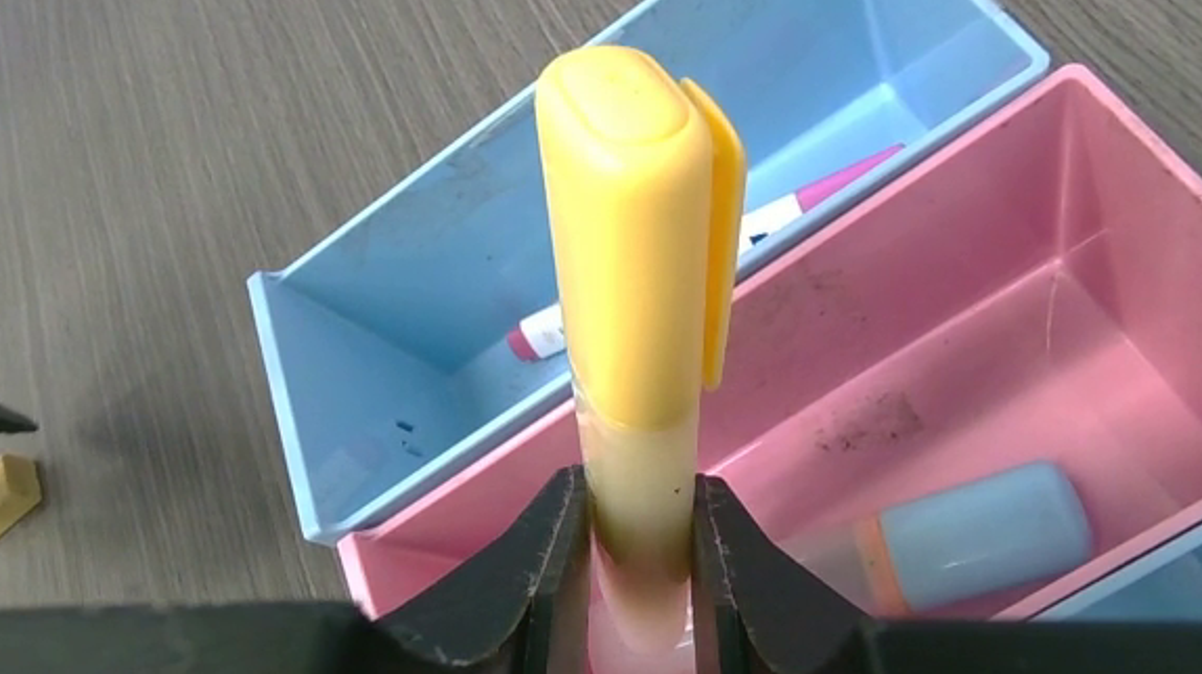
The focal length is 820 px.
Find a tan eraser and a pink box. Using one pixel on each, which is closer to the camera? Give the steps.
Tan eraser: pixel (11, 476), depth ≈ 31.6 cm
Pink box: pixel (1048, 294), depth ≈ 19.5 cm
Comparison: 19.5 < 31.6
Closer to the camera: pink box
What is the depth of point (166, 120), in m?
0.36
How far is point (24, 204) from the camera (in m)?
0.39
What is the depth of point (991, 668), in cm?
3.3
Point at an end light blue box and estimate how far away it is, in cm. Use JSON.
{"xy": [844, 42], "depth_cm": 20.7}
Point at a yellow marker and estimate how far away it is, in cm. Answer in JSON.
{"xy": [643, 155], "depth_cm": 7.6}
